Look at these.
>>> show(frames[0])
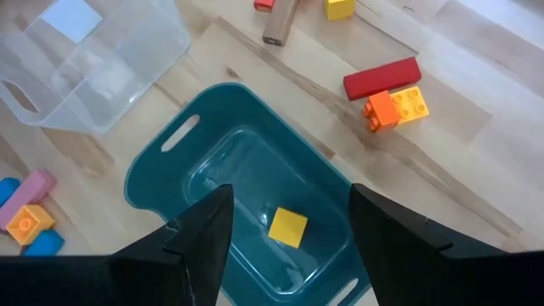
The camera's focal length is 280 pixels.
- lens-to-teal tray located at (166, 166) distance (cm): 27.5
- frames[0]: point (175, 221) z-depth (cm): 7.3
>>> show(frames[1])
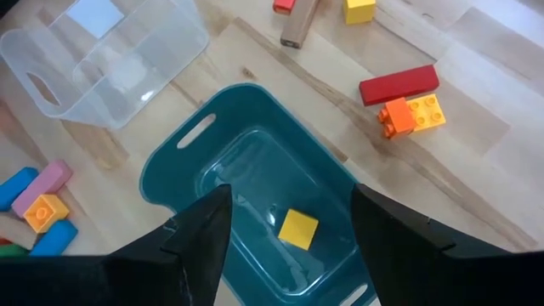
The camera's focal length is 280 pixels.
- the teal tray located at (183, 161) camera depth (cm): 28.0
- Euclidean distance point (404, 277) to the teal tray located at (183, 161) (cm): 24.4
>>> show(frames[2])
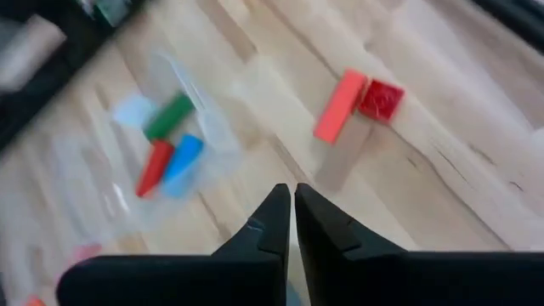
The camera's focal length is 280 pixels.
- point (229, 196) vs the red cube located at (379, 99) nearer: red cube located at (379, 99)
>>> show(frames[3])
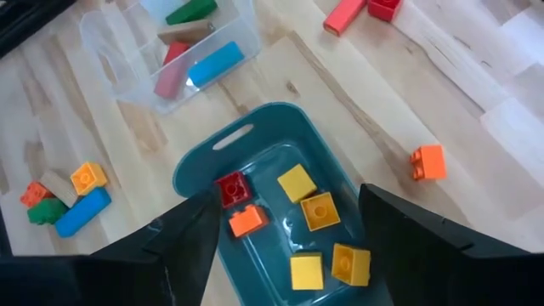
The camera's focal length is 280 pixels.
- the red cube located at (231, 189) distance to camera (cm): 31.2
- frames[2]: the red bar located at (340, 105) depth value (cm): 27.8
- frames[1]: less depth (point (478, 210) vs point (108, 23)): point (478, 210)
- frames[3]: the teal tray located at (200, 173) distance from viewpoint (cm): 29.2
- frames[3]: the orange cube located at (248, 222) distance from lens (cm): 28.5
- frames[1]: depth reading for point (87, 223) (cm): 33.3
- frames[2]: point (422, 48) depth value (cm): 27.3
